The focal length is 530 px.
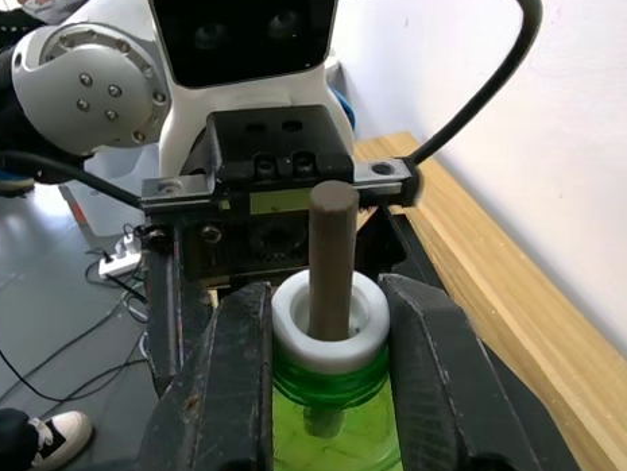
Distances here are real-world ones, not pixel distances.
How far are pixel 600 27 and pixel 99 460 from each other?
3.993ft

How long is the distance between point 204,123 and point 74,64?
0.09 m

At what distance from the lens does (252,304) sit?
8.4 cm

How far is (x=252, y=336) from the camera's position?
76mm

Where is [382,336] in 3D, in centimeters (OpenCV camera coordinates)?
(1.1, 1.7, 8.8)

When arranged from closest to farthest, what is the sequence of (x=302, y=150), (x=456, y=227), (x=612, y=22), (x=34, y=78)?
(x=302, y=150)
(x=34, y=78)
(x=612, y=22)
(x=456, y=227)

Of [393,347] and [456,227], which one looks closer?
[393,347]

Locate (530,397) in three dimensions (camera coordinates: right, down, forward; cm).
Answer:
(2.8, 2.1, 6.8)

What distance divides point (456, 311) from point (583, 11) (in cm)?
32.5

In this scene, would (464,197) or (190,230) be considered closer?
(190,230)

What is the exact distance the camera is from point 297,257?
152 mm

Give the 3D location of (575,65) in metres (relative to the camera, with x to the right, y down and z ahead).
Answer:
(0.170, -0.110, 0.350)

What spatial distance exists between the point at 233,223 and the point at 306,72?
4.7 cm

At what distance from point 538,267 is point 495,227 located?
0.195 ft

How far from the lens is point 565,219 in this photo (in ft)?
1.32

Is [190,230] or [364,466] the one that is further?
[190,230]

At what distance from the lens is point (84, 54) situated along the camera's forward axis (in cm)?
20.4

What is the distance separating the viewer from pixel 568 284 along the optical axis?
416mm

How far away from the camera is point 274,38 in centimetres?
13.4

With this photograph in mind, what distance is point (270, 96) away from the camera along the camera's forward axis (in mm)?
151

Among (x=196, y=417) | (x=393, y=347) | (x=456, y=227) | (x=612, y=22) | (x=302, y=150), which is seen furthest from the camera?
(x=456, y=227)

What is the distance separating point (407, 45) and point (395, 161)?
0.54 m

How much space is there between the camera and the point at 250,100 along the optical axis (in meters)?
0.15
